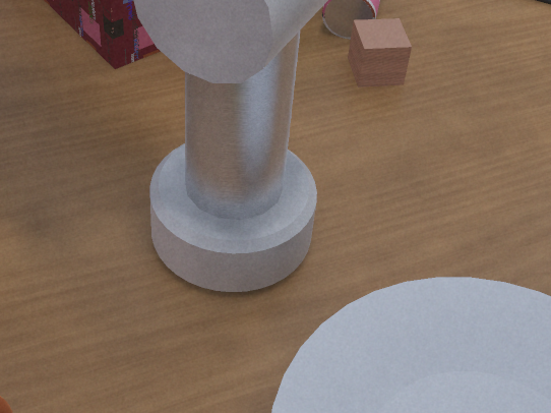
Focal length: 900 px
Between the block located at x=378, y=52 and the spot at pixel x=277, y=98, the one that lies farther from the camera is the block located at x=378, y=52.
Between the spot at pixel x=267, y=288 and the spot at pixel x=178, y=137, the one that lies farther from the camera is the spot at pixel x=178, y=137.
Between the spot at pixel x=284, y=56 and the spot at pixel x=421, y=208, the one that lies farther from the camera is the spot at pixel x=421, y=208.
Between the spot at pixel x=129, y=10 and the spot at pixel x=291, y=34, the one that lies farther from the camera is the spot at pixel x=129, y=10.
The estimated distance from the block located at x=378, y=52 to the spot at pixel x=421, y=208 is 0.101 m.
